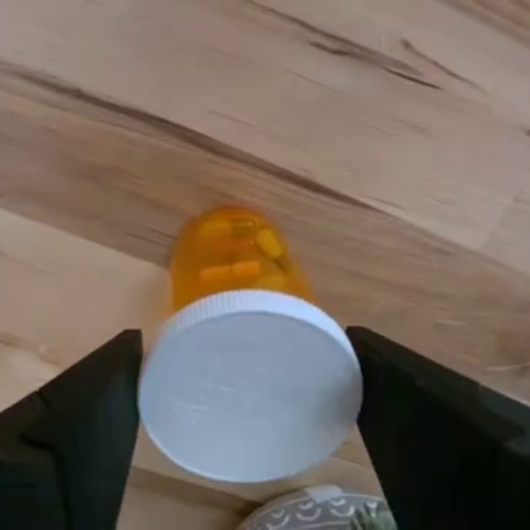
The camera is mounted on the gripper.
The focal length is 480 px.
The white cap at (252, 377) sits 3.5 in from the camera.
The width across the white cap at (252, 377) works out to 1.7 in.
